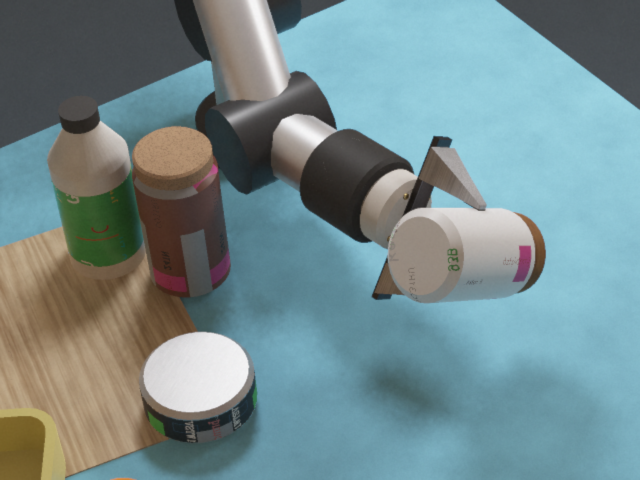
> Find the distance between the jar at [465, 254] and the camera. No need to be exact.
~1.0 m
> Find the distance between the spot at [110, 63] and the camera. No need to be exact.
~2.6 m
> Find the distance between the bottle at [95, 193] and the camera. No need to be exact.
~1.2 m
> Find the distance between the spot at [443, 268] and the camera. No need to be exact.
~1.1 m
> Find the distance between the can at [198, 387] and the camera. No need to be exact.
~1.1 m
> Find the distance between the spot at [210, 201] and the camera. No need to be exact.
~1.2 m
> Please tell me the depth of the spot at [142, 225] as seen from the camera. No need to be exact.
~1.2 m
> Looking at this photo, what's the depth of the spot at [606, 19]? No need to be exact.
~2.6 m
